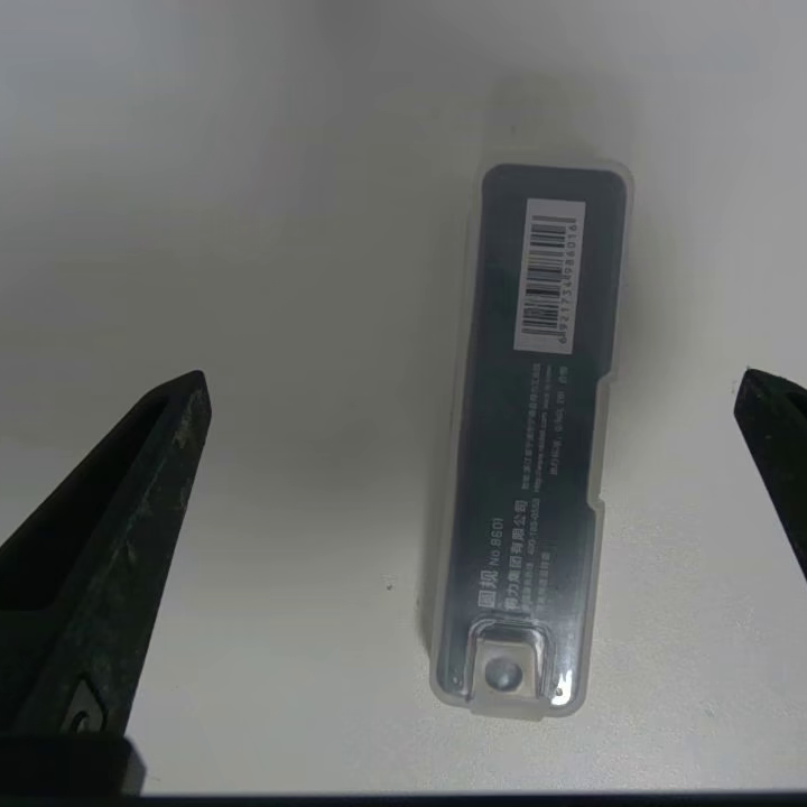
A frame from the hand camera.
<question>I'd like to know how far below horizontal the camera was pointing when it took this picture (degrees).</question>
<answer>Approx. 85 degrees.</answer>
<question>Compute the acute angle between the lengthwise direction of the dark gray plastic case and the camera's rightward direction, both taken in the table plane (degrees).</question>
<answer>Approx. 85 degrees.</answer>
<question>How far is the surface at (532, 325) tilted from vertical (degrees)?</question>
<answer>Approx. 88 degrees.</answer>
